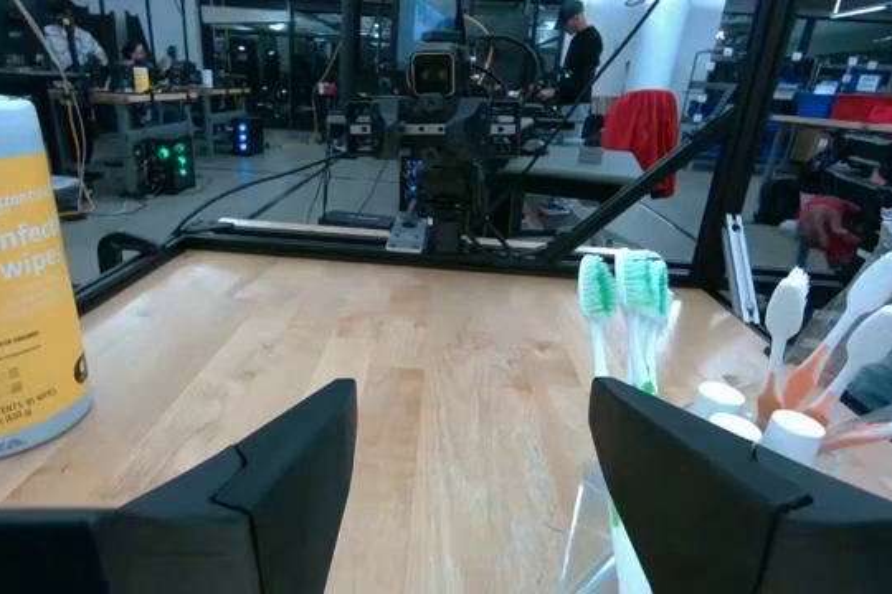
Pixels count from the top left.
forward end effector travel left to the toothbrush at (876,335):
11.1 cm.
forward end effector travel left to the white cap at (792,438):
11.9 cm.
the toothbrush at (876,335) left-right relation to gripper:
Right.
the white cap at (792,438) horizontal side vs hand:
Right.
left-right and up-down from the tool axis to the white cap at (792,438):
Right by 16.6 cm and down by 9.1 cm.
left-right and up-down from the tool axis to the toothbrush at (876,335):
Right by 18.3 cm and down by 3.5 cm.
